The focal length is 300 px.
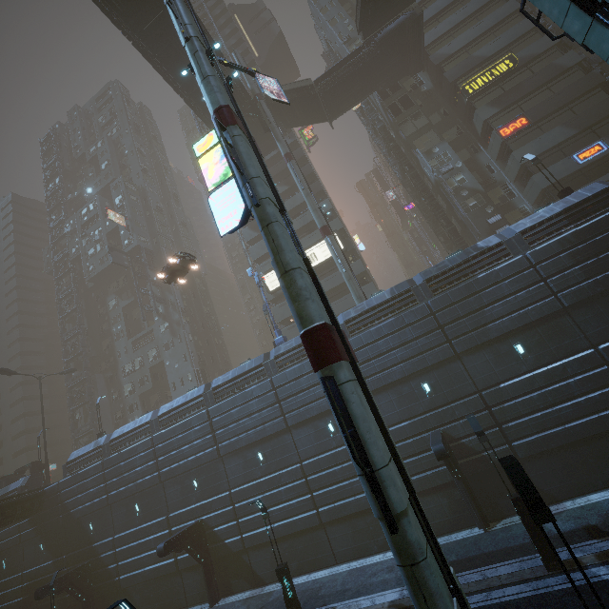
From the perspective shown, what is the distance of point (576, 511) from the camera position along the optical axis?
45.9 ft

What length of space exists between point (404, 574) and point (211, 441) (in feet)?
64.4

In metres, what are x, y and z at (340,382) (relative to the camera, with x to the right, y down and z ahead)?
(0.88, 1.91, 7.49)

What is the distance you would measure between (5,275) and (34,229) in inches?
583

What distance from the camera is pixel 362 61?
103ft

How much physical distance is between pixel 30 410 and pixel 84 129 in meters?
57.3

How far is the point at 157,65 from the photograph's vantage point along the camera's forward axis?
2800 centimetres

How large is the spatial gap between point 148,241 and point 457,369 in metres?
49.8

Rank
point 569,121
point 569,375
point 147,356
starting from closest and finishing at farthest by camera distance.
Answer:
1. point 569,375
2. point 569,121
3. point 147,356

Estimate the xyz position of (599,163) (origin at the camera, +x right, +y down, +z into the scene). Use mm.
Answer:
(24895, -11906, 25656)

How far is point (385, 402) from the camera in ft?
62.8

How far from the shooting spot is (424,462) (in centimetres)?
1753

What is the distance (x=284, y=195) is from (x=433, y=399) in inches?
1242

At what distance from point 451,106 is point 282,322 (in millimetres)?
31161

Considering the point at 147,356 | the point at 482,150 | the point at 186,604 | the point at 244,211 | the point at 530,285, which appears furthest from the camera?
the point at 147,356

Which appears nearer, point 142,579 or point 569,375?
point 569,375

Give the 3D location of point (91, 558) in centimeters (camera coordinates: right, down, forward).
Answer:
(-1772, 2113, 2538)

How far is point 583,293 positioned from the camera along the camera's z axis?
16.3 meters

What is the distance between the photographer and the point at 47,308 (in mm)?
67062

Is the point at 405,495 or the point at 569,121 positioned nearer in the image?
the point at 405,495

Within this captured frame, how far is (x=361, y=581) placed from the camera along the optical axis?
51.4 ft

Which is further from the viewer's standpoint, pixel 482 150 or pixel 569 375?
pixel 482 150

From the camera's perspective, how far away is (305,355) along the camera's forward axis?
22.2 metres
